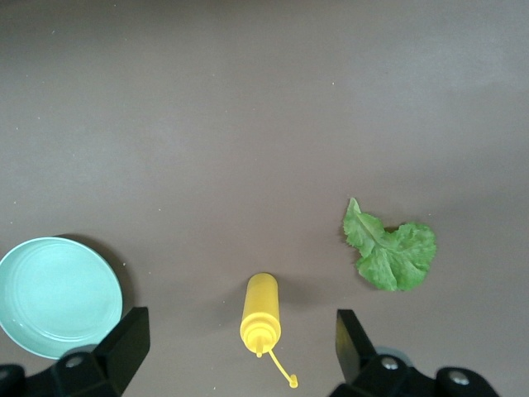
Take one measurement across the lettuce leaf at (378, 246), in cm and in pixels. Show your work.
True span ≈ 13.7 cm
Edges: (347, 235), (429, 266)
Span in the image = √((429 - 347)² + (266 - 235)²) = 88 px
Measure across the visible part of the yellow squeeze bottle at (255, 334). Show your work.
True span ≈ 4.6 cm
Edges: (242, 337), (280, 329)
Span in the image = √((280 - 242)² + (337 - 329)²) = 39 px
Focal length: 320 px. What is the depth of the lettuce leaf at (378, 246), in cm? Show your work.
Depth = focal length × true span / span in the image = 320 × 13.7 / 88 = 49.8 cm
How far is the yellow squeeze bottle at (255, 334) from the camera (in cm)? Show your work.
Depth = focal length × true span / span in the image = 320 × 4.6 / 39 = 37.7 cm
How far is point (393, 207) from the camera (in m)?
0.487
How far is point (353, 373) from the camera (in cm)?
11.7
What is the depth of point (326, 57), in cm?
45.6
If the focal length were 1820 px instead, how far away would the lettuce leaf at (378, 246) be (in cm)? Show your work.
Depth = focal length × true span / span in the image = 1820 × 13.7 / 88 = 283.3 cm
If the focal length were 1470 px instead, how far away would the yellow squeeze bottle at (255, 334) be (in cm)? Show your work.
Depth = focal length × true span / span in the image = 1470 × 4.6 / 39 = 173.4 cm
